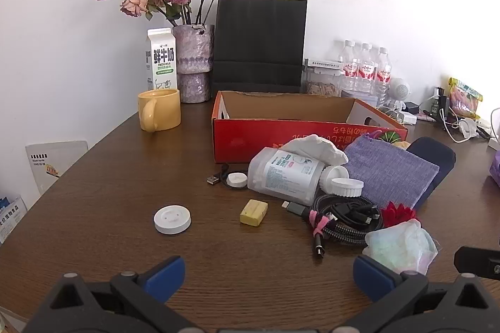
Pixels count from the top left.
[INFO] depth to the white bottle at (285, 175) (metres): 0.302
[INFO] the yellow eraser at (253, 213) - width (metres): 0.025
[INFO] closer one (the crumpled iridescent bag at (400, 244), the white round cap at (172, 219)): crumpled iridescent bag
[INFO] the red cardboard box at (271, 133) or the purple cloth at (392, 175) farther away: red cardboard box
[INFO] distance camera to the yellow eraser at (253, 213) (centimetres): 28.1
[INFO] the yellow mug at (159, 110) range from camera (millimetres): 496
